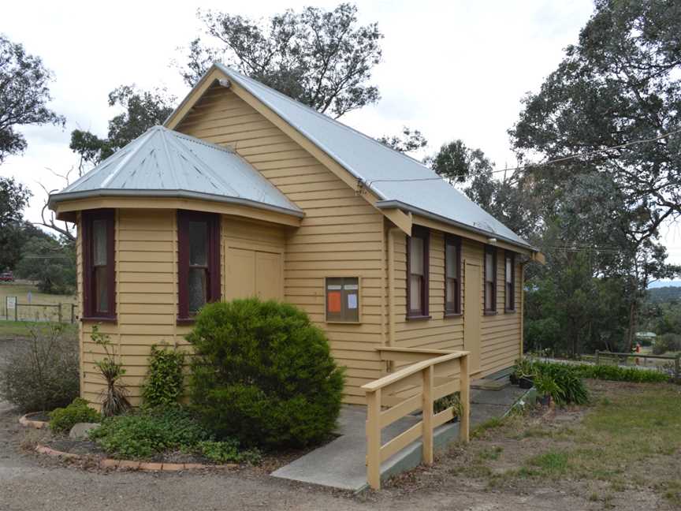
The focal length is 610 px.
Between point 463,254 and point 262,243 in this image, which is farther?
point 463,254

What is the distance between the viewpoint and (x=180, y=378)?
8.41 m

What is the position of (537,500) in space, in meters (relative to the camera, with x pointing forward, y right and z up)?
(5.96, 1.93, -2.39)

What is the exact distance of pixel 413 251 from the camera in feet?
35.3

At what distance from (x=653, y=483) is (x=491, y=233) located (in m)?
7.36

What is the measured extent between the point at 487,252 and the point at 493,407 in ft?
16.5

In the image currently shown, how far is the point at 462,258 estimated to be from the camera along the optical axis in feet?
42.0

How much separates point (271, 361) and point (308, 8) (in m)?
26.1

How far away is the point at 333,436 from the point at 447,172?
2599 cm

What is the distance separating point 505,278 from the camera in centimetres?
1580

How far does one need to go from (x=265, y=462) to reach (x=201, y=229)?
12.0ft

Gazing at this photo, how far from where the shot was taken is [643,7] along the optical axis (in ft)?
47.7

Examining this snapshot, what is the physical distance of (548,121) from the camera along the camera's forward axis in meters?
18.7

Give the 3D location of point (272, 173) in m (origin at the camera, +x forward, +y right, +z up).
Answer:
(10.79, -1.20, 1.44)

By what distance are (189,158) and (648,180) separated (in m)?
11.8

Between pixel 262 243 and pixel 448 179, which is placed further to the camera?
pixel 448 179

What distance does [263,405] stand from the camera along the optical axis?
6.75 meters

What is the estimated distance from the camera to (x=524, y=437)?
8664mm

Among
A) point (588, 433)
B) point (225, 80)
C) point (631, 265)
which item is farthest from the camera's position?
point (631, 265)

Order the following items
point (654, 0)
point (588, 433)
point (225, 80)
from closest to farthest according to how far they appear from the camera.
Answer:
point (588, 433), point (225, 80), point (654, 0)

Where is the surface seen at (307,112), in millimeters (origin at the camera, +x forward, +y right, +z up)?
(12648, -693, 2962)

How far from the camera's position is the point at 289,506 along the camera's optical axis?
549 cm

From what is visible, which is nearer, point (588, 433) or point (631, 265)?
point (588, 433)
